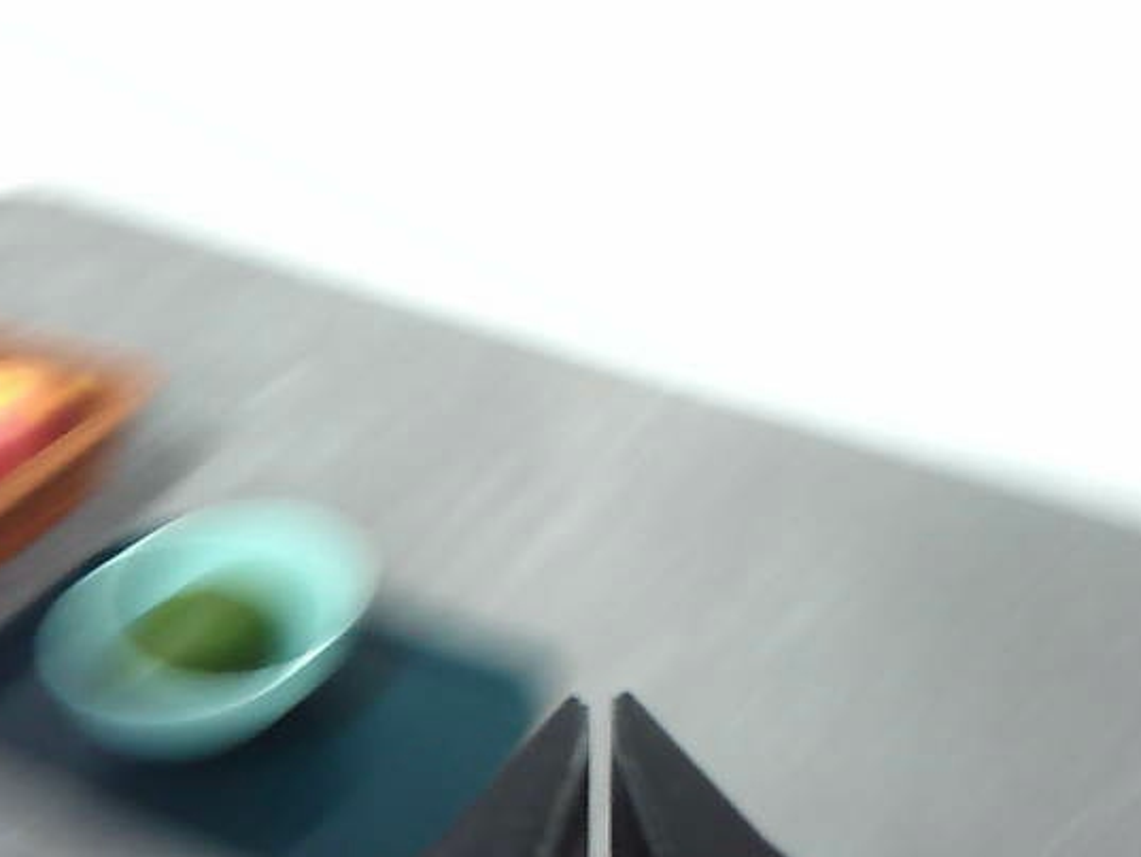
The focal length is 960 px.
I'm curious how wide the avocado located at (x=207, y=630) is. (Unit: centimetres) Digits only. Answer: 4.1
